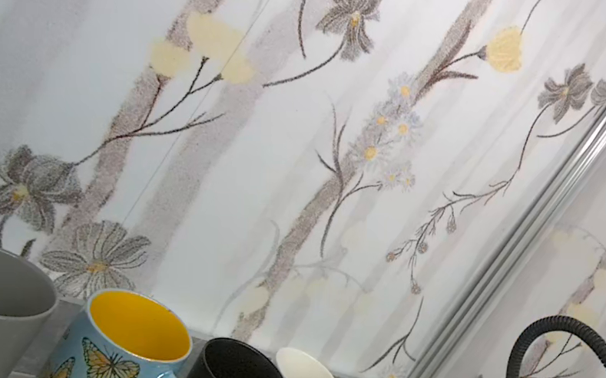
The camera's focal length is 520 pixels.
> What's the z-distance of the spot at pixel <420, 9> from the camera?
708 millimeters
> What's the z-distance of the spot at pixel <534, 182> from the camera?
911 millimeters
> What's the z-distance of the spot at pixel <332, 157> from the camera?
756 millimeters
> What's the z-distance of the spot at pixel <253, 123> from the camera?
699 millimeters
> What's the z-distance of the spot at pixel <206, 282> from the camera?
763 millimeters
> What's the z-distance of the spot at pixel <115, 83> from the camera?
635 millimeters
